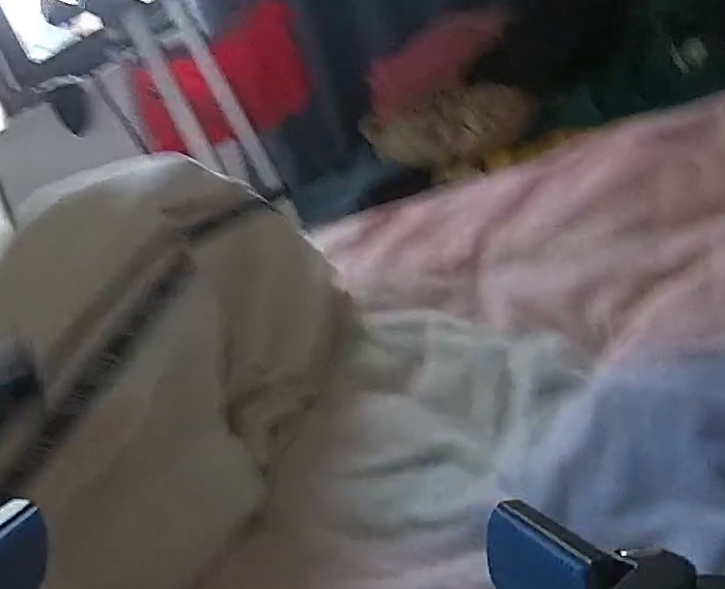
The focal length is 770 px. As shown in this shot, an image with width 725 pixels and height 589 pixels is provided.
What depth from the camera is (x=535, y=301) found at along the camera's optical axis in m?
0.465

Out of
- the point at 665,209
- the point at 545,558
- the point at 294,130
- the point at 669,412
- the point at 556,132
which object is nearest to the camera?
the point at 545,558

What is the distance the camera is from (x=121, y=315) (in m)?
0.391

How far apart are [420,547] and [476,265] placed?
0.235m

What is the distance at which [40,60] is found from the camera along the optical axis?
1.712 m

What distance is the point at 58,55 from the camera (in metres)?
1.697

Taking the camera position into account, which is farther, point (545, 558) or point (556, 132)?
point (556, 132)

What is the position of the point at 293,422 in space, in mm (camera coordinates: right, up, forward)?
(-41, -76, 455)

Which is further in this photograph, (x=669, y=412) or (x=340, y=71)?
(x=340, y=71)

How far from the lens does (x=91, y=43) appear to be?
1.677m

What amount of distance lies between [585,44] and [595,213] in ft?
2.546

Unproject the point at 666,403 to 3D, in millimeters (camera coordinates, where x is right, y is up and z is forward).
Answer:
(148, -51, 351)

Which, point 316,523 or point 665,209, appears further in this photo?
point 665,209

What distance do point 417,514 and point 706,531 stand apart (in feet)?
0.455

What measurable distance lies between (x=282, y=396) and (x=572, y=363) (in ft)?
0.571

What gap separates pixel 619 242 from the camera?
0.476m

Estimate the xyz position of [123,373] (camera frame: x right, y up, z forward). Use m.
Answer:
(-0.122, -0.040, 0.381)

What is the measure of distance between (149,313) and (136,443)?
74 millimetres

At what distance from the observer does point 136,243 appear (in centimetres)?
42.0

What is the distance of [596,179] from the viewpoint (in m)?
0.532

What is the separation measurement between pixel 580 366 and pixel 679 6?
3.131ft

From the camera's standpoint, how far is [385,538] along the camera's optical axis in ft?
1.148

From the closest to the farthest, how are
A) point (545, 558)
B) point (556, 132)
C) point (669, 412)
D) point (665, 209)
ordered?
point (545, 558) → point (669, 412) → point (665, 209) → point (556, 132)
